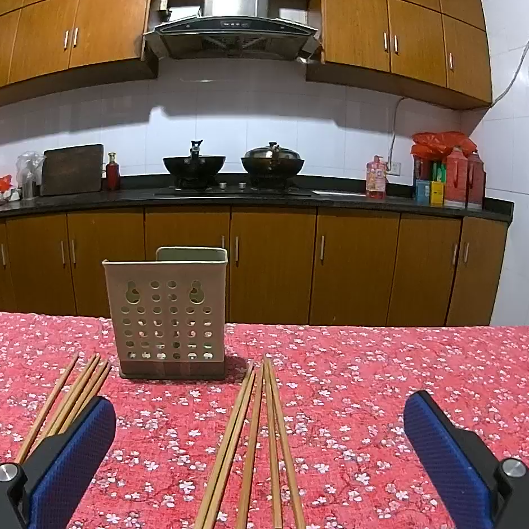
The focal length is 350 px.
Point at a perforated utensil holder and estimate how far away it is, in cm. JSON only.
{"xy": [165, 303], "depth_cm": 36.2}
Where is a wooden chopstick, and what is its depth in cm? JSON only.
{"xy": [259, 372], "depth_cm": 42.2}
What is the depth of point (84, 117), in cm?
173.6
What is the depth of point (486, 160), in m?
1.726
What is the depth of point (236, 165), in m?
1.929
